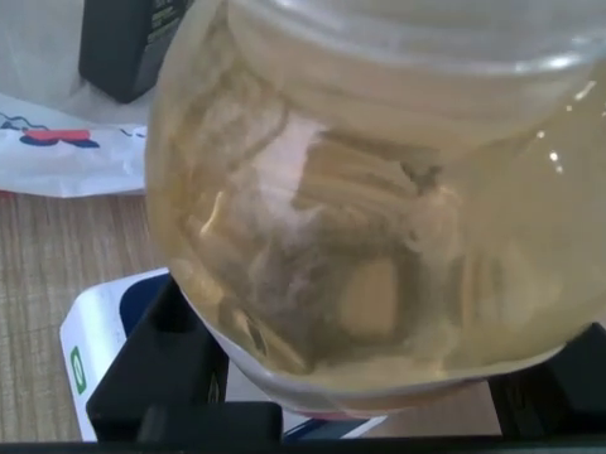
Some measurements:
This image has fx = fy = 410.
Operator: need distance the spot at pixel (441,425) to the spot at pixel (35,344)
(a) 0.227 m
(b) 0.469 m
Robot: a
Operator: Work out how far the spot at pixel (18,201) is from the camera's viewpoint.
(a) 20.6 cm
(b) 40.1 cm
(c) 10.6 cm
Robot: a
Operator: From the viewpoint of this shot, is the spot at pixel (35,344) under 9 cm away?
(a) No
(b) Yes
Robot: a
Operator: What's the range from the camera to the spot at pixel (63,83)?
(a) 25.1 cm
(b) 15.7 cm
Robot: a
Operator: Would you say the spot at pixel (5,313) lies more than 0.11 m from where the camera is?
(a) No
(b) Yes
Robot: b
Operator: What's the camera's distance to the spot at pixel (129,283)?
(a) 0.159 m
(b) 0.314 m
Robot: a
